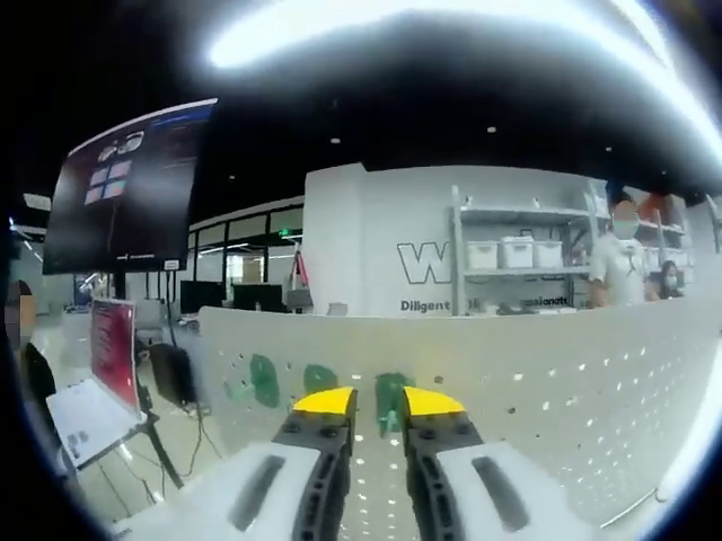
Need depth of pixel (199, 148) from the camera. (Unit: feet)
1.0
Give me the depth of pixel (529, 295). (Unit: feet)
7.4
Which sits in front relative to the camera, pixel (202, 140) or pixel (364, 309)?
pixel (202, 140)
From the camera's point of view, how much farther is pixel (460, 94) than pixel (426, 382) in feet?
4.7
